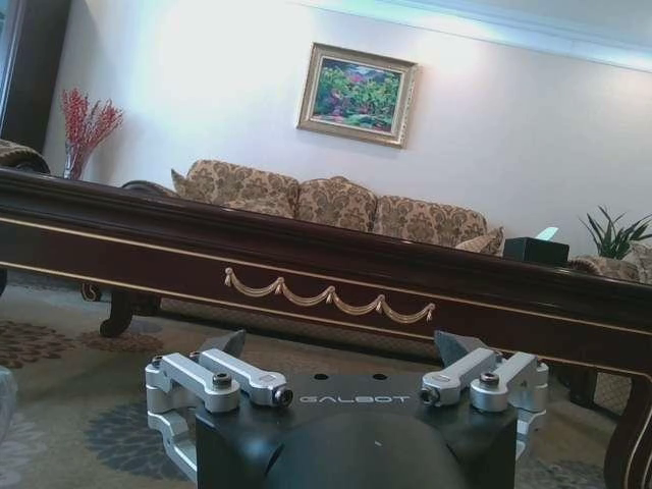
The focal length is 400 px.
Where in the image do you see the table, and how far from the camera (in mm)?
(306, 269), 845 mm

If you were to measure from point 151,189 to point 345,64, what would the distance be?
1.764 m

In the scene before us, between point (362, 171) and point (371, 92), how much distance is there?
1.937 ft

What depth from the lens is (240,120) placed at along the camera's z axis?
290.5cm

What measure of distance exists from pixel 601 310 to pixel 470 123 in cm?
239.7

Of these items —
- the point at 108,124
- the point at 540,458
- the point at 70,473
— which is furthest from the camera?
the point at 108,124

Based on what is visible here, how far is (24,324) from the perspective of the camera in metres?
1.451

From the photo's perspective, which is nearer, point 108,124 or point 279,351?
point 279,351

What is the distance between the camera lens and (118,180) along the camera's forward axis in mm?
2802

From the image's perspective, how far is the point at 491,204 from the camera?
9.648 ft

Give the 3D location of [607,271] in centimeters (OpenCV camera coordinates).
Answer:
(123.4, 10.5, 170.5)

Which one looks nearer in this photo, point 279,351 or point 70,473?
point 70,473

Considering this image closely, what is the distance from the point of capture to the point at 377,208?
2.668 meters

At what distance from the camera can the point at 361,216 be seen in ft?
8.629

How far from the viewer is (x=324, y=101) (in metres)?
2.922

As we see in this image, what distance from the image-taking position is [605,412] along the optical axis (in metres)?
1.657

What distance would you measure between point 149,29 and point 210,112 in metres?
0.756

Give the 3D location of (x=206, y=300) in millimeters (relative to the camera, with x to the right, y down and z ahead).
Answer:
(-240, 110, 832)
